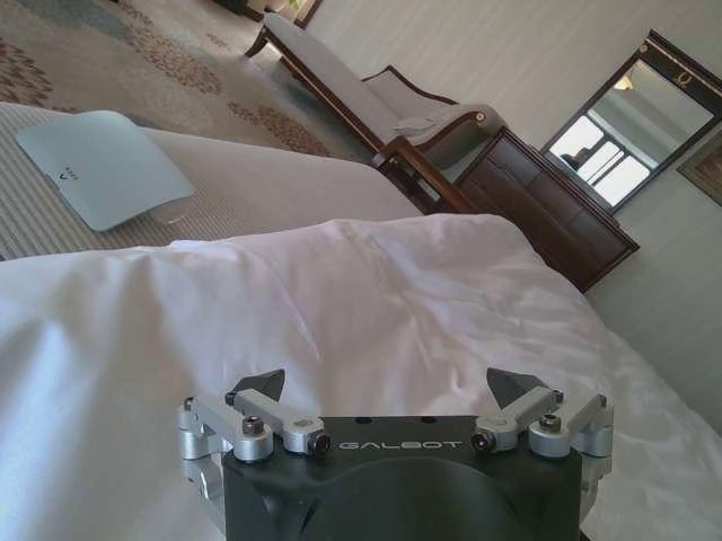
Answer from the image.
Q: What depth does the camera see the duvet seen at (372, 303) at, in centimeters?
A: 48.5
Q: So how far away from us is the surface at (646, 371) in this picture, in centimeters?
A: 126.3
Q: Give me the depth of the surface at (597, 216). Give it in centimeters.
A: 272.8
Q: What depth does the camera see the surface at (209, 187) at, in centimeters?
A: 80.9
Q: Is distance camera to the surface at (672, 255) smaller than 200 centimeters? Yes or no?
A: no
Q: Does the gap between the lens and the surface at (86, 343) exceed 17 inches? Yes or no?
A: no
